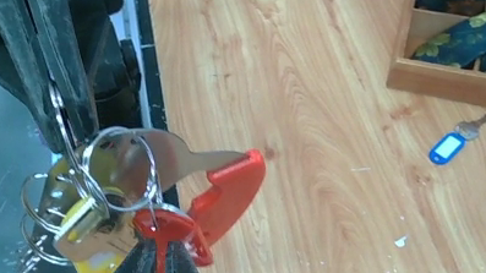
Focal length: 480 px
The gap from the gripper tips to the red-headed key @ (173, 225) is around 1.1 cm.
